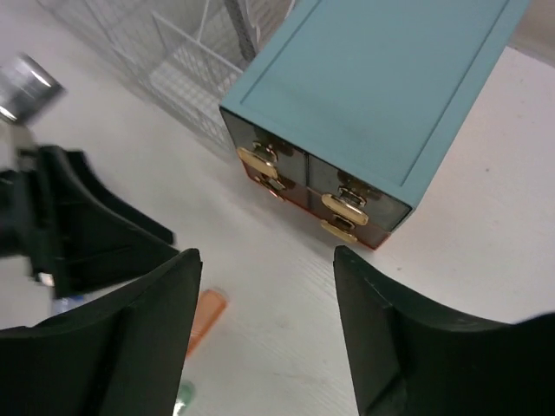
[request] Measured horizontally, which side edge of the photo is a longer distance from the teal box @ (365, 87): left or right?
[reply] Left
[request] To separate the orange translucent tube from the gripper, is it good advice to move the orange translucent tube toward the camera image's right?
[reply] No
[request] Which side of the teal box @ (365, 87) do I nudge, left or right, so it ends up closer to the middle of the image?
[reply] Right
